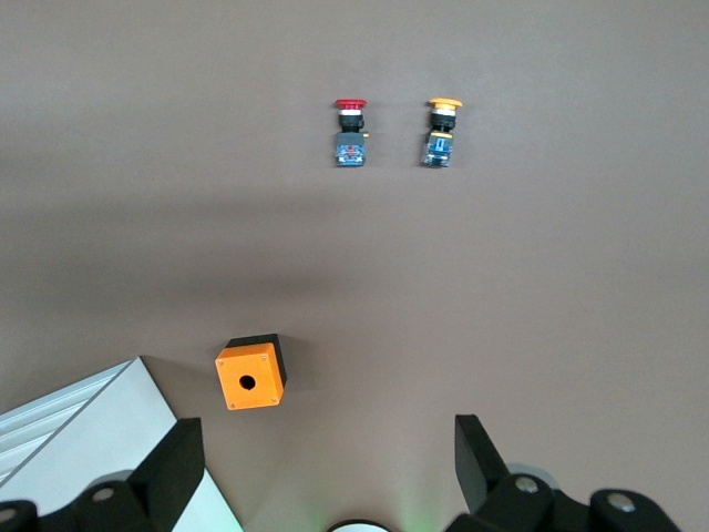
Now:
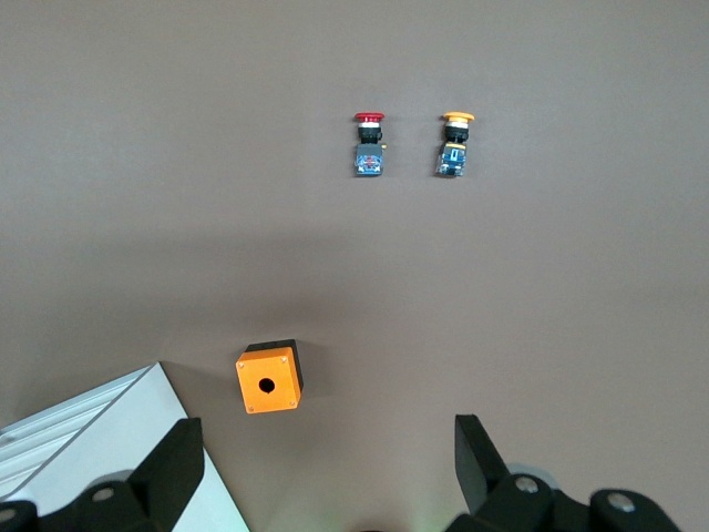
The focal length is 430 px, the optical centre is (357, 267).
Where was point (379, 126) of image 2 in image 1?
[361, 114]
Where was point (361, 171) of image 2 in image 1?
[342, 161]
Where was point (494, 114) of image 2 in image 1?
[484, 100]
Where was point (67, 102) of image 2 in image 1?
[28, 87]
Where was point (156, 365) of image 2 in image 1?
[137, 359]
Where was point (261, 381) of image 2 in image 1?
[242, 379]
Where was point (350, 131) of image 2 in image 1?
[330, 118]
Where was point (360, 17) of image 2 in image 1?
out of view
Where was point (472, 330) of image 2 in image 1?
[459, 325]
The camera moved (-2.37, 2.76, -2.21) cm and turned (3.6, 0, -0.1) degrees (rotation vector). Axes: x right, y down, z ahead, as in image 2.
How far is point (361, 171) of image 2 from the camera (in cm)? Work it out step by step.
In image 1: (342, 161)
Lens distortion: small
With the camera's turn undone = (342, 161) rotated by (-3.6, 0, 0.1) degrees = (342, 189)
Parallax in x = 342 - 361 = -19 px
Pixels from centre = 342 - 357 = -15 px
Depth = (focal length × move right - pixels from centre × move ahead) / parallax = (430 × (-2.37) - (-15) × (-2.21)) / (-19) = (-1019.1 - 33.15) / (-19) = -1052.25 / (-19) = 55.4 cm
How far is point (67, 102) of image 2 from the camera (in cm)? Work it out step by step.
In image 1: (28, 87)
Lens distortion: small
With the camera's turn undone = (28, 87) rotated by (-3.6, 0, 0.1) degrees = (36, 117)
Parallax in x = 36 - 67 = -31 px
Pixels from centre = 36 - 357 = -321 px
Depth = (focal length × move right - pixels from centre × move ahead) / parallax = (430 × (-2.37) - (-321) × (-2.21)) / (-31) = (-1019.1 - 709.41) / (-31) = -1728.51 / (-31) = 55.8 cm
